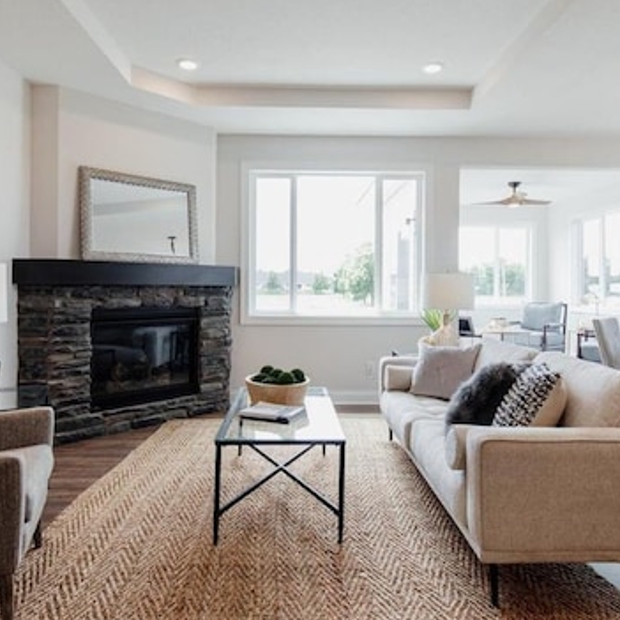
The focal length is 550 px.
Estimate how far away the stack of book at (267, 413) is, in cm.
270.9
